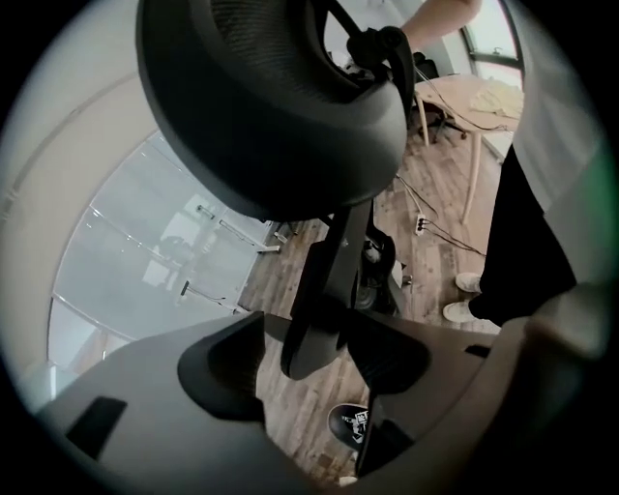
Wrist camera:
Prompt: Pixel (419, 187) from pixel (351, 376), distance (metres)?
Response: 1.78 m

Prompt: Please tell me the depth of pixel (257, 255) as seen from the camera. [metres]
Response: 2.38 m

Prompt: What is the distance between pixel (432, 213) and pixel (257, 255), measured point to point (metres)?
Response: 2.41 m

Prompt: Q: distance between pixel (280, 234) and pixel (413, 142) (metres)?
Response: 2.32 m

